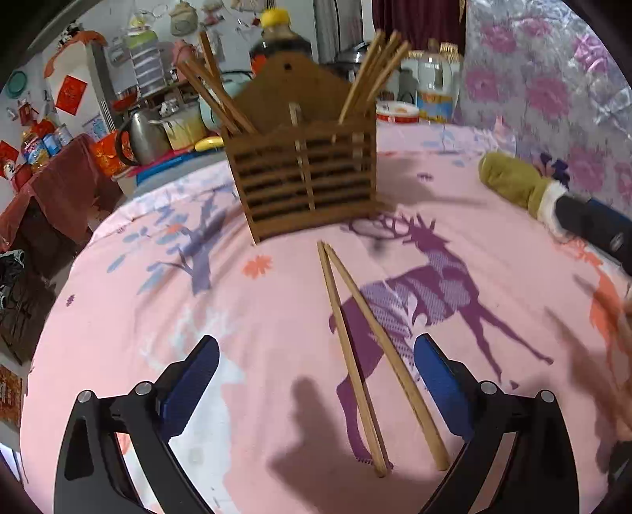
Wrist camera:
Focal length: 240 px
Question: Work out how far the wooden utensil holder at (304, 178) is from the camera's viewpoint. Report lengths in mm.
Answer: Approximately 227 mm.

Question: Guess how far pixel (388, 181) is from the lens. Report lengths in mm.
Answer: Approximately 322 mm.

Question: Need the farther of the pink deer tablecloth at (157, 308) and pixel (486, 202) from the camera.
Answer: Pixel (486, 202).

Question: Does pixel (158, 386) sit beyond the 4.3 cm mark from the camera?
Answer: Yes.

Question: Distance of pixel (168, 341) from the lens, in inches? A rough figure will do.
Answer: Approximately 7 in.

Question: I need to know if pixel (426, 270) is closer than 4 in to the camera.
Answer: No.

